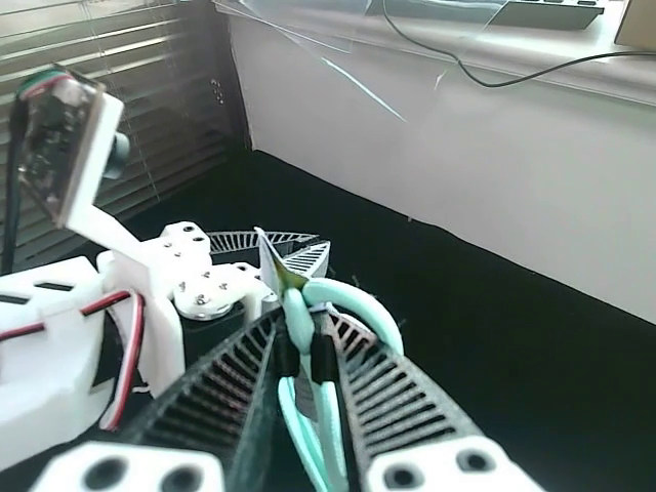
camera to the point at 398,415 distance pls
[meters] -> approximately 0.090m
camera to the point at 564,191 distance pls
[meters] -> approximately 0.499m
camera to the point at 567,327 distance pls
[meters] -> approximately 0.525m
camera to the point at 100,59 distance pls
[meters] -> approximately 0.621m
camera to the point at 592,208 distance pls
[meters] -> approximately 0.487m
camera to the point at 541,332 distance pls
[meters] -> approximately 0.523m
